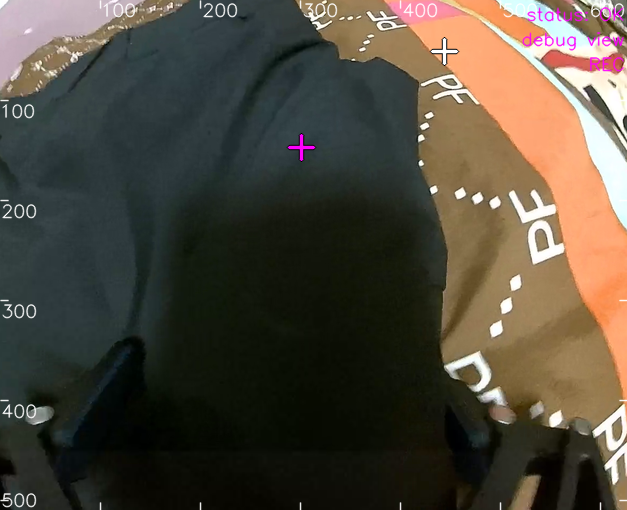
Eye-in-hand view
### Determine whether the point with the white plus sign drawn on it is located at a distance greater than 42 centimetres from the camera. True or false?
false

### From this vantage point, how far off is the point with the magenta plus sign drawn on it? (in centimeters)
12.5

